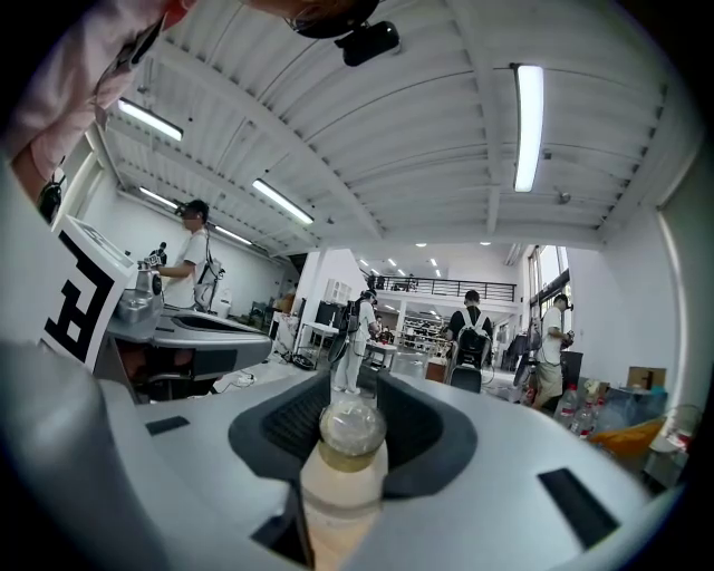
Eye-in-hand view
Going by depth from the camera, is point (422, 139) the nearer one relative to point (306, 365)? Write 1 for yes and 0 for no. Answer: 1
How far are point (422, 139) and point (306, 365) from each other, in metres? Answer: 3.40 m
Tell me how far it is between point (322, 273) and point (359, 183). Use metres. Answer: 2.28 m
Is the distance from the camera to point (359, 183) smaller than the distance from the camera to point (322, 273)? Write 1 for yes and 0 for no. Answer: 1
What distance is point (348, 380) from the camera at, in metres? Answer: 2.09 m
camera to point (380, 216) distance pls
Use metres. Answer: 2.67 m
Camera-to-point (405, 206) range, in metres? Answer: 2.28 m
